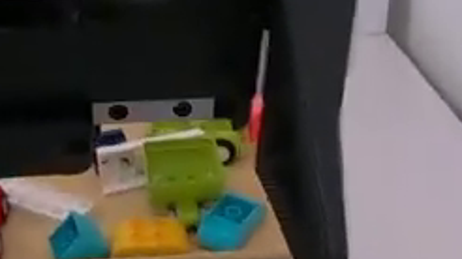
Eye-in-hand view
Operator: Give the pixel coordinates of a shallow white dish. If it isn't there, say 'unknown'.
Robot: unknown
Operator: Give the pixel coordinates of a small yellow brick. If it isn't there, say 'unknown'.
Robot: (x=149, y=235)
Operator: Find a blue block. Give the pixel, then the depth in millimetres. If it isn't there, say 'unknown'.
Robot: (x=228, y=220), 582 millimeters
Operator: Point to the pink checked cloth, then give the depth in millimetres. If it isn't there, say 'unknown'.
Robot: unknown
